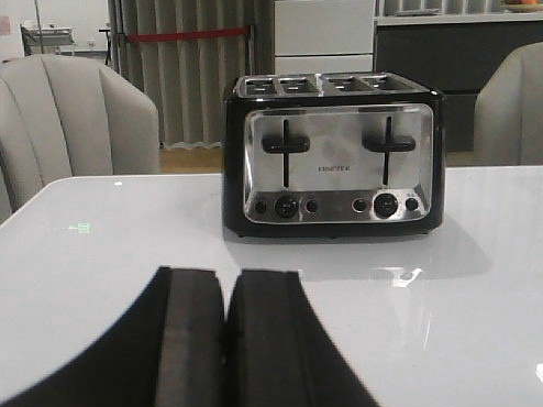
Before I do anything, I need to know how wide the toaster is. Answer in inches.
9.8in
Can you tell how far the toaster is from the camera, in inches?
24.3in
